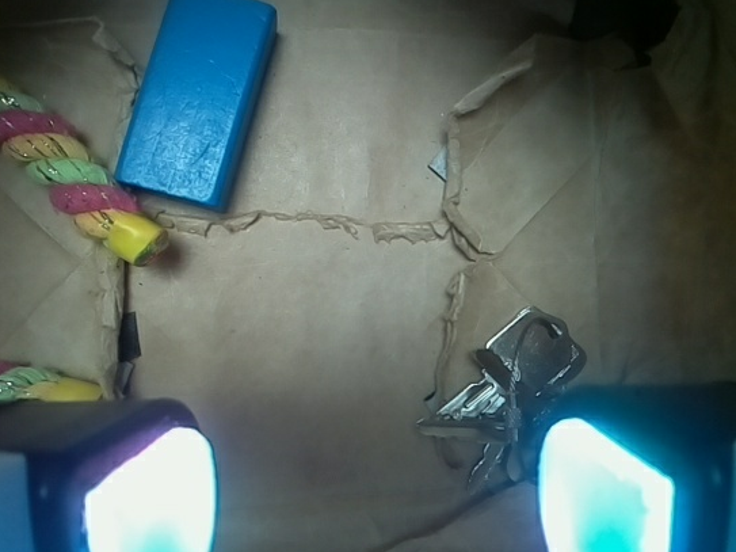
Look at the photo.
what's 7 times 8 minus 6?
it's 50
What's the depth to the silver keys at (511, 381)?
14.8cm
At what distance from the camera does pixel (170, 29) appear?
11.9cm
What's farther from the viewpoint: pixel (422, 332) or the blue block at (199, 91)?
pixel (422, 332)
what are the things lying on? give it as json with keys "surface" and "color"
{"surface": "creased paper or cardboard with torn edges", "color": "brown"}
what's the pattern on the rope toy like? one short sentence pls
it has twisted pink, orange and green stripes with shiny thread wound along them.
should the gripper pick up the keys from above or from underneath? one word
above
